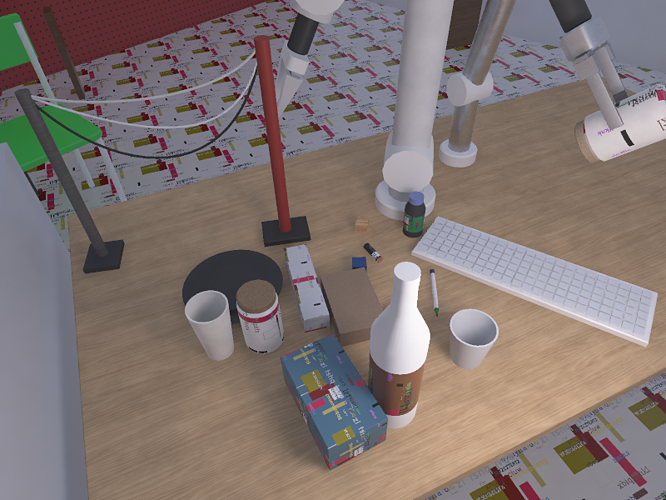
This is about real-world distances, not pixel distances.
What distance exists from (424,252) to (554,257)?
0.25 m

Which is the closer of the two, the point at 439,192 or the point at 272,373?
the point at 272,373

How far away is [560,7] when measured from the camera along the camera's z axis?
0.76m

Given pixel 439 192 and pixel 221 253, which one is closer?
pixel 221 253

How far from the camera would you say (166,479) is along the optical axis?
0.67 metres

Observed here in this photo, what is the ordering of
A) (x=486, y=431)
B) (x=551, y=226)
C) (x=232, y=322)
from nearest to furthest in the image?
(x=486, y=431) < (x=232, y=322) < (x=551, y=226)

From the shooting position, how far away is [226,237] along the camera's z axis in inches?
40.62

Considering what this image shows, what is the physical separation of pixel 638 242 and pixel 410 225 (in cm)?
47.2

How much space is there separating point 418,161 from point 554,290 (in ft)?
1.17

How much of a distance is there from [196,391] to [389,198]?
22.31 inches

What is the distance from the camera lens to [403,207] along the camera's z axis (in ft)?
3.40

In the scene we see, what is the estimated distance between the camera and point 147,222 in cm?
107.5

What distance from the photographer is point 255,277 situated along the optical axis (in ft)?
3.08

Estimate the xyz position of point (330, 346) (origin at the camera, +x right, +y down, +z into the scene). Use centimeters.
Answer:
(-0.3, 15.0, 73.9)

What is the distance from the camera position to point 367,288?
2.835ft

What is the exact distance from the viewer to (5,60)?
1.97m

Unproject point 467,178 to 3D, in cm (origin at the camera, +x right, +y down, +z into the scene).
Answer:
(32.9, -17.4, 116.5)

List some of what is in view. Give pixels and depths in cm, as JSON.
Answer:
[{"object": "cup", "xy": [214, 330], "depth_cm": 74.0}, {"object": "box", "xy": [350, 304], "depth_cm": 83.8}, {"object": "jar", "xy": [260, 316], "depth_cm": 74.1}]
